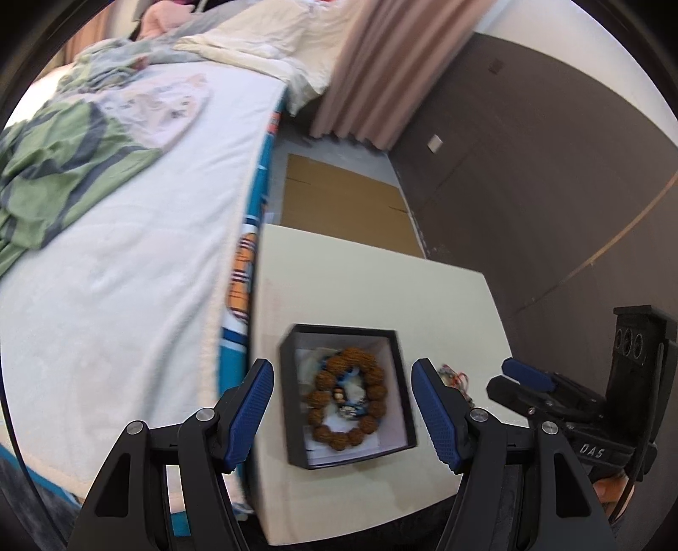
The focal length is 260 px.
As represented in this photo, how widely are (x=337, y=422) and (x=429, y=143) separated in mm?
1510

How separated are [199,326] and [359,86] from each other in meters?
1.535

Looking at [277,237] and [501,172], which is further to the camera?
[501,172]

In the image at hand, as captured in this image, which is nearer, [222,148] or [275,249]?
[275,249]

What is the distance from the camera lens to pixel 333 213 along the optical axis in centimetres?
110.2

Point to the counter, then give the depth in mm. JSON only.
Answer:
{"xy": [373, 288], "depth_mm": 347}

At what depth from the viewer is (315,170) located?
1.221 meters

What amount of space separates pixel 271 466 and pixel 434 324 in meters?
0.285

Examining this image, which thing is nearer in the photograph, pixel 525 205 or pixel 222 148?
pixel 222 148

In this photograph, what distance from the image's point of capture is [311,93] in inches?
35.57

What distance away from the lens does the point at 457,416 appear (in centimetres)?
7.4

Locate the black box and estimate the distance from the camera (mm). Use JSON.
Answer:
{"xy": [297, 441], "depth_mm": 177}

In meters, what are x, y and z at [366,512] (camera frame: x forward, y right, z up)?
(0.191, 0.026, -0.216)

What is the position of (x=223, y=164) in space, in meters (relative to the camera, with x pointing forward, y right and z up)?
(0.347, -0.185, 0.206)

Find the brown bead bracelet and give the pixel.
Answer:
(348, 399)

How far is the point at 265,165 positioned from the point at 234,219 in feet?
0.570

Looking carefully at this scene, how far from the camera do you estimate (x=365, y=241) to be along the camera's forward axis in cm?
108.9

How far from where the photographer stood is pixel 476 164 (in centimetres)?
94.2

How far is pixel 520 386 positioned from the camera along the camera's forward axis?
0.142 m

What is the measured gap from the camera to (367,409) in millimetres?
236
